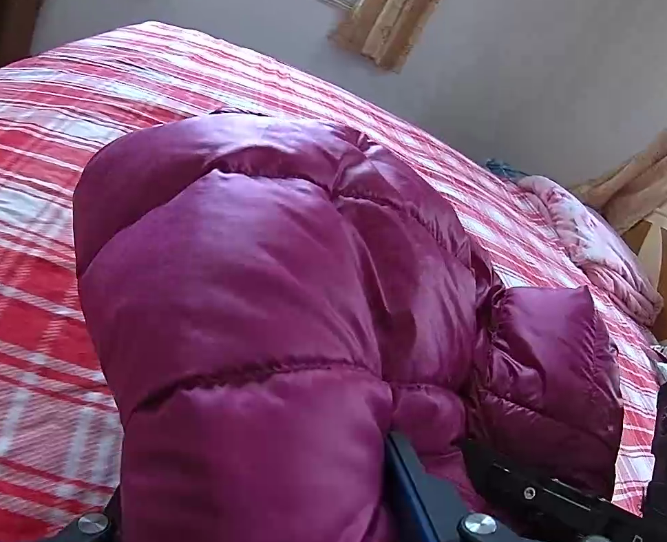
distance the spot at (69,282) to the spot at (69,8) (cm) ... 224
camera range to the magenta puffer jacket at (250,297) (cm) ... 9
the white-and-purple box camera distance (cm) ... Can't see any white-and-purple box
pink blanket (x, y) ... (595,242)
